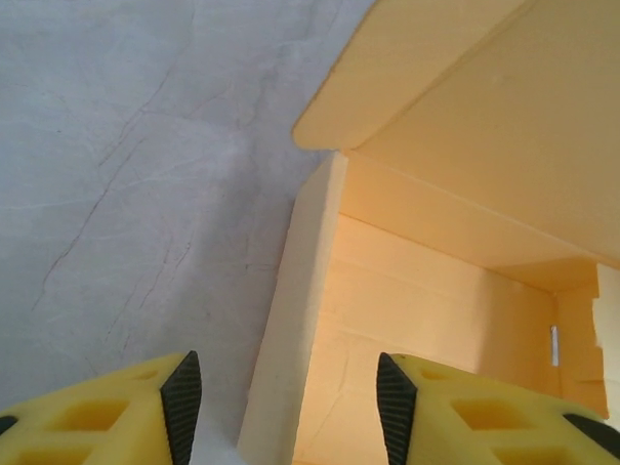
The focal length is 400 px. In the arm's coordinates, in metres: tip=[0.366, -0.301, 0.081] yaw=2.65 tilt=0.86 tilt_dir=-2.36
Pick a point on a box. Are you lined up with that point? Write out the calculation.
Box: pixel (454, 238)
Spot straight below the gripper: (235, 375)
Error right in the image ≈ 0.091 m
Error up in the image ≈ 0.057 m
Image right, in the arm's axes = (cos(yaw), sin(yaw)) = (cos(2.65), sin(2.65)) = (-0.882, 0.472)
Image up, in the arm's axes = (-sin(yaw), cos(yaw)) = (-0.472, -0.882)
Move = error right * image right + error up * image up = 0.091 * (-0.882, 0.472) + 0.057 * (-0.472, -0.882) = (-0.107, -0.007) m
Target = tip + move = (0.366, -0.301) + (-0.107, -0.007) = (0.259, -0.308) m
Distance to move = sqrt((-0.107)^2 + (-0.007)^2) = 0.107 m
Lined up (within 0.02 m)? 0.107 >= 0.02, so no
